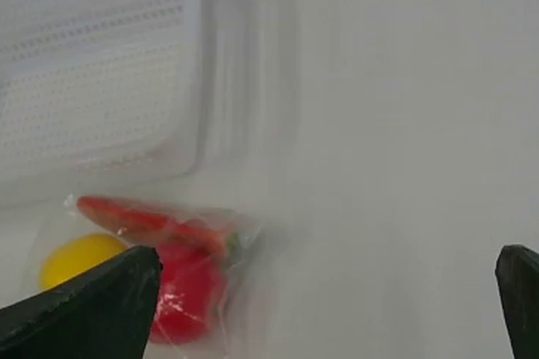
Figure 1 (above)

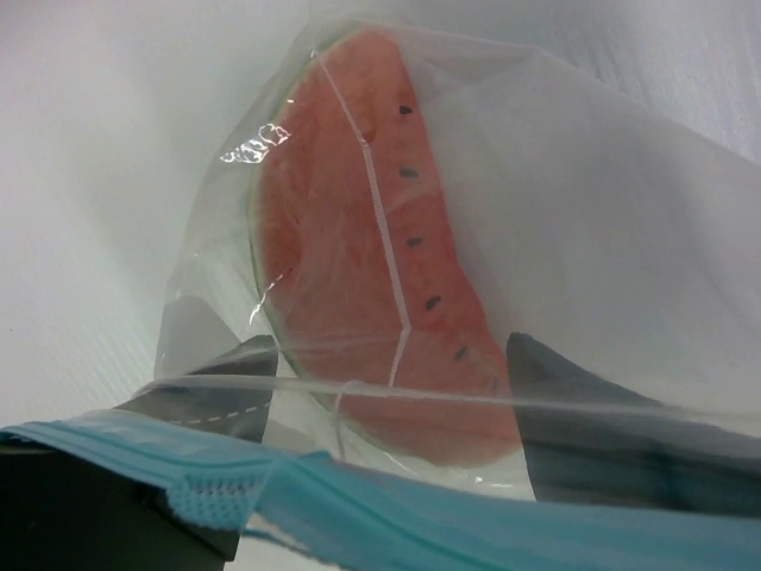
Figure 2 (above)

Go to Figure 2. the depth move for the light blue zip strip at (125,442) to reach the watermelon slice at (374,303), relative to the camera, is farther
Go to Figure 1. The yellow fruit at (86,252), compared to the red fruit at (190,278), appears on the left side in the image.
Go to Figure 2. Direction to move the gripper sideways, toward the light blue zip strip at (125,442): left.
